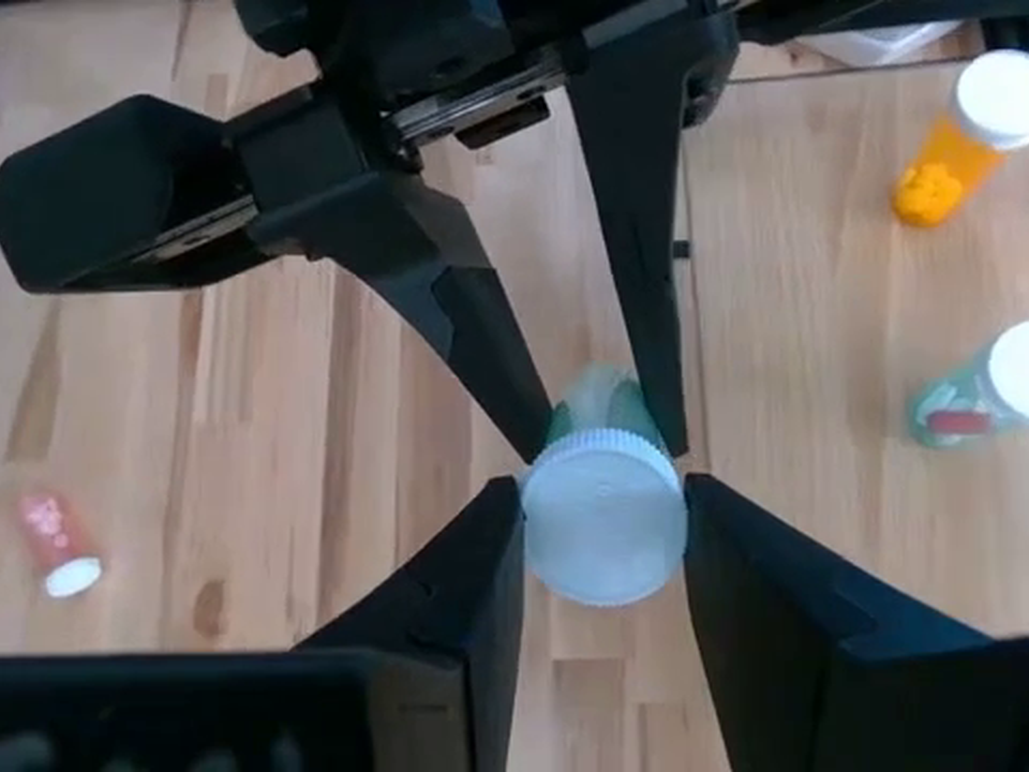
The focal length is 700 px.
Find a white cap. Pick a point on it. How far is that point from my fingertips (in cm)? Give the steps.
Where the fingertips would meet: at (608, 504), depth ~ 10.9 cm
White cap: at (599, 515), depth ~ 10.3 cm
Forward = object depth - fingertip depth = 10.3 - 10.9 = -0.6 cm
Right of the fingertips ~ -0.2 cm
Down from the fingertips ~ 0.1 cm
Distance = sqrt(forward**2 + right**2 + down**2) = sqrt((-0.6)**2 + (-0.2)**2 + 0.1**2) = 0.6 cm
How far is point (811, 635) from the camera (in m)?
0.06
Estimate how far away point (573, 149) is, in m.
0.44
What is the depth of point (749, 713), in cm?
7.7
